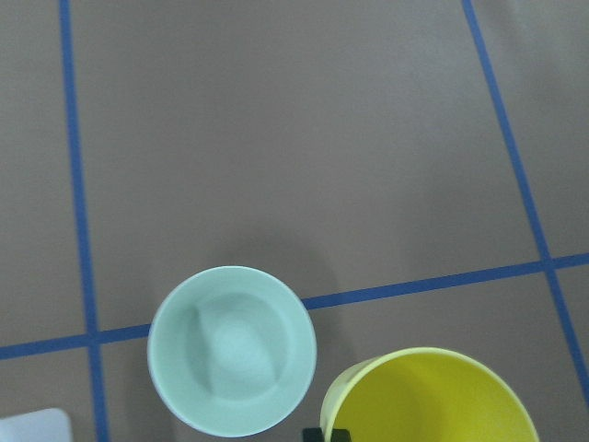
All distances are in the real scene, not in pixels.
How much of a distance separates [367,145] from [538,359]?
0.808ft

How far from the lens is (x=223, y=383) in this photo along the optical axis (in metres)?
0.354

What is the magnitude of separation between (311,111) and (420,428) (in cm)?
30.0

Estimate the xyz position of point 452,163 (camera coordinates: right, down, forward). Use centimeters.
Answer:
(15.3, -5.8, 41.5)

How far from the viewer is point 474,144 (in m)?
0.419

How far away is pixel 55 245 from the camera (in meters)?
0.392

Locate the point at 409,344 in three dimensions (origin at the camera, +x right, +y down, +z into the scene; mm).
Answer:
(102, 107, 376)

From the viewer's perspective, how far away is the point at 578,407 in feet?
1.200

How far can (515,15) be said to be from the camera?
1.485 feet

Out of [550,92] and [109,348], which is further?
[550,92]

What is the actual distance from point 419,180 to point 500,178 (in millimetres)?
79

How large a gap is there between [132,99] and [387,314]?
0.321 metres

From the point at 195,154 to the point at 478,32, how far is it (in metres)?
0.319

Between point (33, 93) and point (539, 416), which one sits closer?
point (539, 416)

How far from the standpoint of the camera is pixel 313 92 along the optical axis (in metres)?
0.430

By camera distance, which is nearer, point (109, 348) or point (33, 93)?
point (109, 348)

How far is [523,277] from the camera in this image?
15.37 inches

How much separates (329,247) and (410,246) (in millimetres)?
76

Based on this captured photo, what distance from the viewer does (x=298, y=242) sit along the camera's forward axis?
0.396 m

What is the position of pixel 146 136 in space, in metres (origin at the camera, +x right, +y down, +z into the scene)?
(-0.144, -0.084, 0.417)

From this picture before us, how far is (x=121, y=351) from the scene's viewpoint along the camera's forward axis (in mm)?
372
